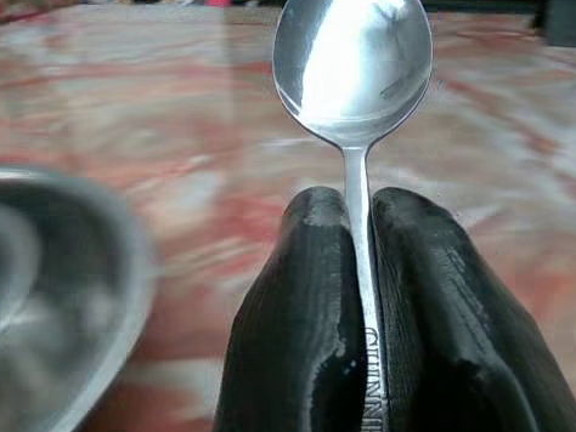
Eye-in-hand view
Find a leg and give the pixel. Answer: Can't see any leg.
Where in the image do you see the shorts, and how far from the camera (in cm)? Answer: Not in this picture.
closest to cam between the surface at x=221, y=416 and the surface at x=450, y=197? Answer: The surface at x=221, y=416.
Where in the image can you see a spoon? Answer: x=354, y=46
